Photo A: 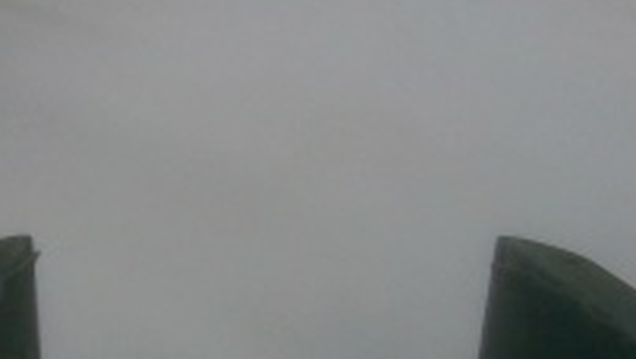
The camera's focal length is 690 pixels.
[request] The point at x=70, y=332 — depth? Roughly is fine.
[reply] approx. 18 cm
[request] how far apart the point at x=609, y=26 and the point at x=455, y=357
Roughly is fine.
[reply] approx. 22 cm
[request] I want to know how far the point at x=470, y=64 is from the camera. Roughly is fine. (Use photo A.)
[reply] approx. 32 cm
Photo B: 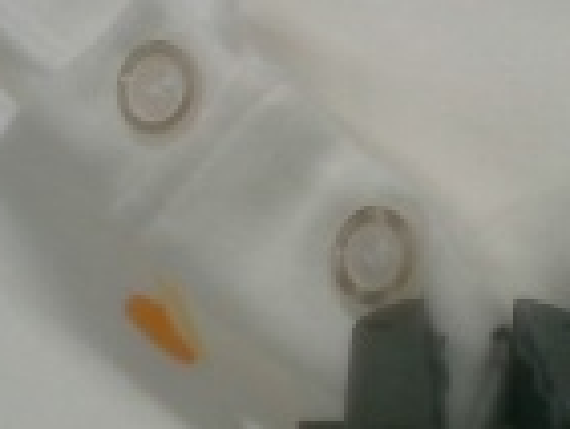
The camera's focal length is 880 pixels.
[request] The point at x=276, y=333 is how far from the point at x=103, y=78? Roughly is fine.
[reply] approx. 6 cm
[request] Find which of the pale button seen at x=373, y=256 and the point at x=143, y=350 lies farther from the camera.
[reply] the point at x=143, y=350
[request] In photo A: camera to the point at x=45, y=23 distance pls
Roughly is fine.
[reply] approx. 33 cm
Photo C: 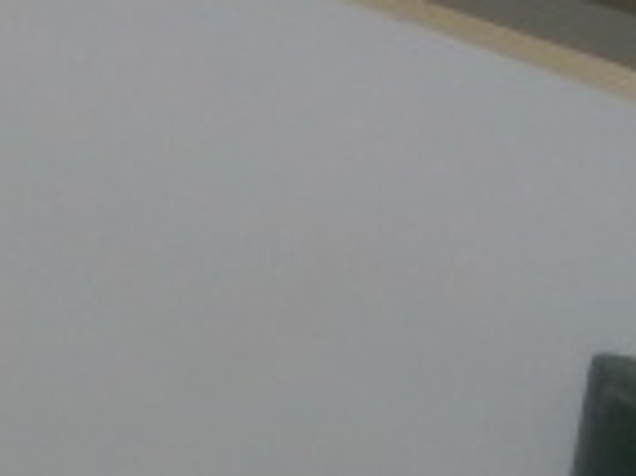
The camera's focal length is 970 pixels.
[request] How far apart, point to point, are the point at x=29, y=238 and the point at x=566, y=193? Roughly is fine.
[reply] approx. 19 cm
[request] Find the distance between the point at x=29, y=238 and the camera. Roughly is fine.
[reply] approx. 28 cm
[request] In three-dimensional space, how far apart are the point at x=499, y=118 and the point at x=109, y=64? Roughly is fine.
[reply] approx. 16 cm
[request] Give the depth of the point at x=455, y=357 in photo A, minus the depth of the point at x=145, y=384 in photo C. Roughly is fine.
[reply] -4 cm
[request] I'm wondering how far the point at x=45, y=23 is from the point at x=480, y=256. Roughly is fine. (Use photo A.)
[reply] approx. 24 cm
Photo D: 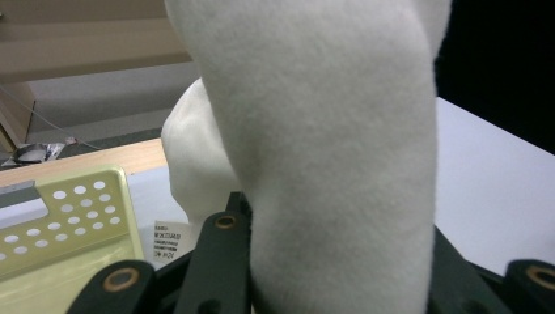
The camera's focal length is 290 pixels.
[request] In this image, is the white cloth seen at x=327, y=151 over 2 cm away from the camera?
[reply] yes
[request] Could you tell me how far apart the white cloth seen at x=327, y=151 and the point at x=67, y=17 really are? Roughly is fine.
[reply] approx. 160 cm
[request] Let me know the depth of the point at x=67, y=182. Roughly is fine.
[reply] approx. 24 cm
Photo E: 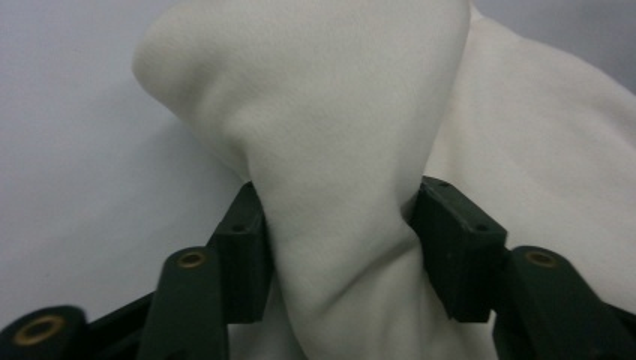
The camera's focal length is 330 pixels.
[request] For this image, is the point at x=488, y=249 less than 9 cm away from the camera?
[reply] yes
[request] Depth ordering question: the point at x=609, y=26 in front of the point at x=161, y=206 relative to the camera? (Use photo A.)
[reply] no
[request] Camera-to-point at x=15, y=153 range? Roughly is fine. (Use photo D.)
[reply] approx. 136 cm
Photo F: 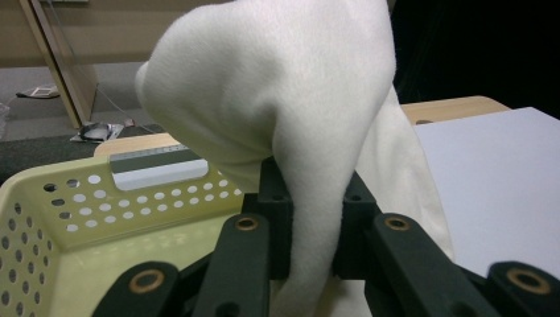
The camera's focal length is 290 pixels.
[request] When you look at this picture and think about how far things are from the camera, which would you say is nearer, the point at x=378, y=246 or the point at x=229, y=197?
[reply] the point at x=378, y=246
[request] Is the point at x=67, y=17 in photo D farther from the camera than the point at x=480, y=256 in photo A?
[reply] yes
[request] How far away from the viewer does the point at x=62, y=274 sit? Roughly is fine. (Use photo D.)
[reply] approx. 25 cm
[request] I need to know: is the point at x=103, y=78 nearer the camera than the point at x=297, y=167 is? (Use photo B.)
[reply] no
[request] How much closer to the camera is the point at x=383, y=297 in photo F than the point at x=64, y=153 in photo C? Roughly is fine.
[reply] 26 cm
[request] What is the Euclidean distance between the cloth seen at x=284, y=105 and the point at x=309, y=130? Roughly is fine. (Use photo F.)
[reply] approx. 1 cm
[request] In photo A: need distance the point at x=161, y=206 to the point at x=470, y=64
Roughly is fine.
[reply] approx. 16 cm
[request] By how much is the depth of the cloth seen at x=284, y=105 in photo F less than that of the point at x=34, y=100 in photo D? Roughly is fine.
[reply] 171 cm
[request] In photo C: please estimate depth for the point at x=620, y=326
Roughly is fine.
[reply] approx. 29 cm
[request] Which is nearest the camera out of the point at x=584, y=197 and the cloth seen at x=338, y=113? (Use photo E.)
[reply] the cloth seen at x=338, y=113
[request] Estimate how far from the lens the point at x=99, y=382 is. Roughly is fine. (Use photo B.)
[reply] approx. 16 cm
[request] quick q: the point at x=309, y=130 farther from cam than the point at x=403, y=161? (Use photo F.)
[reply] no
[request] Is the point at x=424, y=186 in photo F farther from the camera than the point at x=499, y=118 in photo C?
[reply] no
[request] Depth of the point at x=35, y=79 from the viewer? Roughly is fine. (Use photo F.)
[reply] approx. 187 cm
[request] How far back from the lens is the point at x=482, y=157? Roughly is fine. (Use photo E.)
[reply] approx. 13 cm
